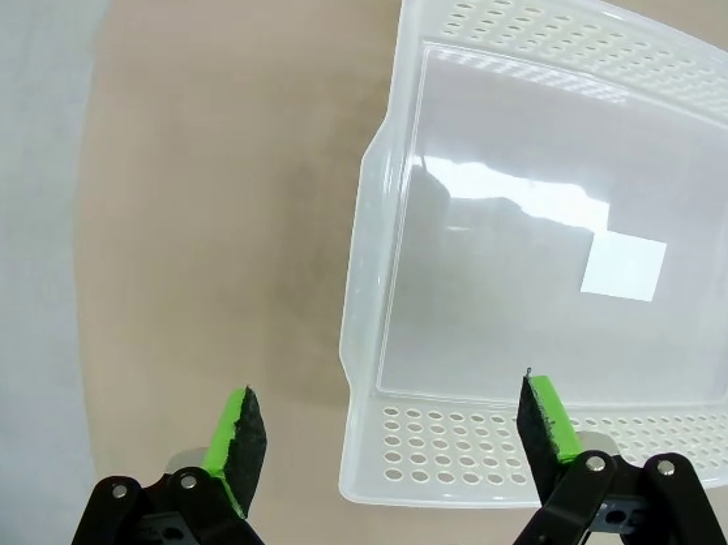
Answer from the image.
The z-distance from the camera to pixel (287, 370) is 256 millimetres.
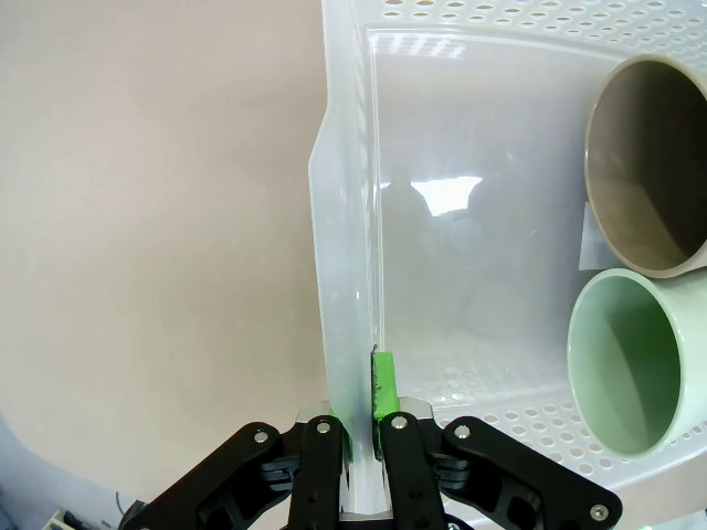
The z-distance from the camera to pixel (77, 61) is 197 millimetres.
